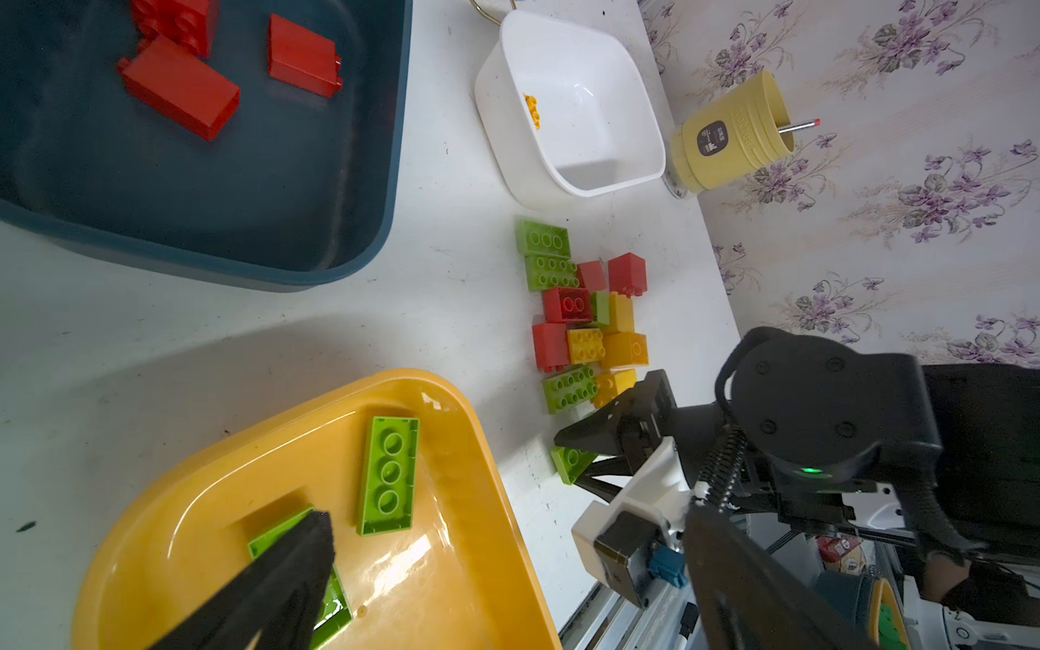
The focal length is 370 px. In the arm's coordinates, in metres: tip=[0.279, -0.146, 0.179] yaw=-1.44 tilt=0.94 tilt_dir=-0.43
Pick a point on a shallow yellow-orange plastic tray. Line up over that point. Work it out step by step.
Shallow yellow-orange plastic tray: pixel (439, 583)
Going straight down, the gripper lands at: (346, 477)
Offset right in the picture: about 0.069 m
Offset up in the picture: about -0.068 m
Picture right, in the arm's axes = (cos(yaw), sin(yaw)) = (cos(-1.44), sin(-1.44)) = (0.130, -0.991)
Picture up, in the arm's axes = (-sin(yaw), cos(yaw)) = (0.991, 0.130)
Move = offset right * picture right + offset up * picture up = 0.069 * (0.130, -0.991) + (-0.068) * (0.991, 0.130) = (-0.058, -0.077) m
New position = tip + move = (0.279, -0.146) + (-0.058, -0.077) = (0.221, -0.223) m
Length of the move = sqrt((-0.058)^2 + (-0.077)^2) = 0.096 m
Lined up before moving (within 0.02 m)? 0.096 >= 0.02, so no
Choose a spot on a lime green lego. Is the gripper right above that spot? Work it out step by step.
Lime green lego: pixel (388, 481)
Going straight down, the gripper lands at: (346, 477)
Offset right in the picture: about 0.024 m
Offset up in the picture: about -0.004 m
Picture right, in the arm's axes = (cos(yaw), sin(yaw)) = (cos(-1.44), sin(-1.44)) = (0.130, -0.991)
Picture up, in the arm's axes = (-sin(yaw), cos(yaw)) = (0.991, 0.130)
Move = offset right * picture right + offset up * picture up = 0.024 * (0.130, -0.991) + (-0.004) * (0.991, 0.130) = (-0.001, -0.024) m
New position = tip + move = (0.279, -0.146) + (-0.001, -0.024) = (0.278, -0.170) m
Length of the move = sqrt((-0.001)^2 + (-0.024)^2) = 0.024 m
Lined up (within 0.02 m)? 0.024 >= 0.02, so no
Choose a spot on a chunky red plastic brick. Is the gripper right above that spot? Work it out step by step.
Chunky red plastic brick: pixel (305, 62)
Going straight down, the gripper lands at: (346, 477)
Offset right in the picture: about -0.060 m
Offset up in the picture: about 0.244 m
Picture right, in the arm's axes = (cos(yaw), sin(yaw)) = (cos(-1.44), sin(-1.44)) = (0.130, -0.991)
Picture up, in the arm's axes = (-sin(yaw), cos(yaw)) = (0.991, 0.130)
Move = offset right * picture right + offset up * picture up = -0.060 * (0.130, -0.991) + 0.244 * (0.991, 0.130) = (0.234, 0.091) m
New position = tip + move = (0.279, -0.146) + (0.234, 0.091) = (0.513, -0.055) m
Length of the move = sqrt(0.234^2 + 0.091^2) = 0.251 m
Lined up (within 0.02 m)? 0.251 >= 0.02, so no
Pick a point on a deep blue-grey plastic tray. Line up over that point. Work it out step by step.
Deep blue-grey plastic tray: pixel (265, 208)
Going straight down, the gripper lands at: (346, 477)
Offset right in the picture: about -0.065 m
Offset up in the picture: about 0.147 m
Picture right, in the arm's axes = (cos(yaw), sin(yaw)) = (cos(-1.44), sin(-1.44)) = (0.130, -0.991)
Picture up, in the arm's axes = (-sin(yaw), cos(yaw)) = (0.991, 0.130)
Move = offset right * picture right + offset up * picture up = -0.065 * (0.130, -0.991) + 0.147 * (0.991, 0.130) = (0.137, 0.084) m
New position = tip + move = (0.279, -0.146) + (0.137, 0.084) = (0.416, -0.062) m
Length of the move = sqrt(0.137^2 + 0.084^2) = 0.161 m
Lined up before moving (within 0.02 m)? 0.161 >= 0.02, so no
